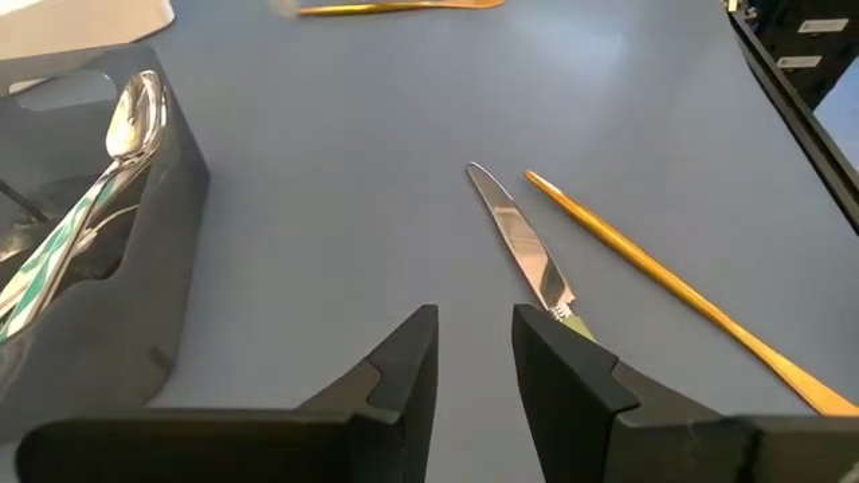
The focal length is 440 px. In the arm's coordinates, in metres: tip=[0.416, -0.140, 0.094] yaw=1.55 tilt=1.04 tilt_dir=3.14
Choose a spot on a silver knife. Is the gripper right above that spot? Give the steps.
Silver knife: at (553, 290)
Going straight down, the gripper lands at: (466, 438)
Error right in the picture: about 0.049 m
Error up in the picture: about 0.071 m
Picture right, in the arm's axes = (cos(yaw), sin(yaw)) = (cos(1.55), sin(1.55)) = (0.021, 1.000)
Picture up, in the arm's axes = (-sin(yaw), cos(yaw)) = (-1.000, 0.021)
Move = error right * picture right + error up * picture up = 0.049 * (0.021, 1.000) + 0.071 * (-1.000, 0.021) = (-0.070, 0.050) m
New position = tip + move = (0.416, -0.140) + (-0.070, 0.050) = (0.346, -0.090) m
Length of the move = sqrt((-0.070)^2 + 0.050^2) = 0.086 m
Lined up (within 0.02 m)? 0.086 >= 0.02, so no
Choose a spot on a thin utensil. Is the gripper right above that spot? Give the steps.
Thin utensil: at (824, 400)
Going straight down, the gripper lands at: (466, 438)
Error right in the picture: about 0.156 m
Error up in the picture: about 0.012 m
Picture right, in the arm's axes = (cos(yaw), sin(yaw)) = (cos(1.55), sin(1.55)) = (0.021, 1.000)
Picture up, in the arm's axes = (-sin(yaw), cos(yaw)) = (-1.000, 0.021)
Move = error right * picture right + error up * picture up = 0.156 * (0.021, 1.000) + 0.012 * (-1.000, 0.021) = (-0.009, 0.156) m
New position = tip + move = (0.416, -0.140) + (-0.009, 0.156) = (0.407, 0.016) m
Length of the move = sqrt((-0.009)^2 + 0.156^2) = 0.156 m
Lined up (within 0.02 m)? 0.156 >= 0.02, so no
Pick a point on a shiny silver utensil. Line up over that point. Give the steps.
Shiny silver utensil: at (136, 132)
Going straight down, the gripper lands at: (466, 438)
Error right in the picture: about -0.170 m
Error up in the picture: about 0.136 m
Picture right, in the arm's axes = (cos(yaw), sin(yaw)) = (cos(1.55), sin(1.55)) = (0.021, 1.000)
Picture up, in the arm's axes = (-sin(yaw), cos(yaw)) = (-1.000, 0.021)
Move = error right * picture right + error up * picture up = -0.170 * (0.021, 1.000) + 0.136 * (-1.000, 0.021) = (-0.140, -0.167) m
New position = tip + move = (0.416, -0.140) + (-0.140, -0.167) = (0.276, -0.307) m
Length of the move = sqrt((-0.140)^2 + (-0.167)^2) = 0.218 m
Lined up already (within 0.02 m)? 0.218 >= 0.02, so no
